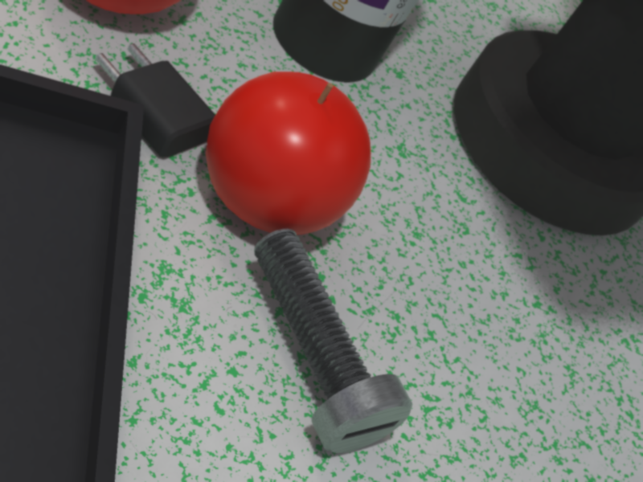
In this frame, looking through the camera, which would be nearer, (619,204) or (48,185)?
(48,185)

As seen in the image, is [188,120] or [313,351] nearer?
[313,351]

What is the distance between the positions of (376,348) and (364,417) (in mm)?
72

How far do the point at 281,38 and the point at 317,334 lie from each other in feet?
0.654

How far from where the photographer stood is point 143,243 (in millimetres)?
490

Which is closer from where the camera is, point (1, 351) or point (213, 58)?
point (1, 351)

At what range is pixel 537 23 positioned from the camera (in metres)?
0.729

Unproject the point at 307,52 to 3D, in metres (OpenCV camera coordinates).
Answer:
(-0.007, -0.095, 0.599)

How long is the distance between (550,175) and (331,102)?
0.481 feet

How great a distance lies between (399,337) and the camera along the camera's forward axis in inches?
20.40

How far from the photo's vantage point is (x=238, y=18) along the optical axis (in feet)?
1.993

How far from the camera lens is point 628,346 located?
1.901 ft

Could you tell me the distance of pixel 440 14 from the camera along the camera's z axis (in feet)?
2.262

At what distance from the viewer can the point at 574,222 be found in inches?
23.80

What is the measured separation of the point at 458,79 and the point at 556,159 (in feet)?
0.309

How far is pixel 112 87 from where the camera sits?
53.8cm

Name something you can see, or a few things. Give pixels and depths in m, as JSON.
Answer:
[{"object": "bolt", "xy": [330, 352], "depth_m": 0.461}]

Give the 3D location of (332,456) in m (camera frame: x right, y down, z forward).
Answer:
(0.004, 0.084, 0.464)
